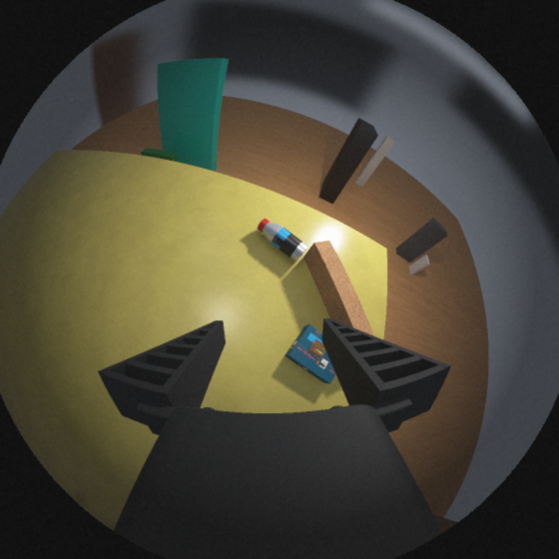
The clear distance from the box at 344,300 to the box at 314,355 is 0.9 cm.
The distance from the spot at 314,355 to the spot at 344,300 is 11.1 cm.
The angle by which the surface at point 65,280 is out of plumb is 90 degrees.
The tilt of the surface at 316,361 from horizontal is 0 degrees.
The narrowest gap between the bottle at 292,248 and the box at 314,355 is 12.9 cm.
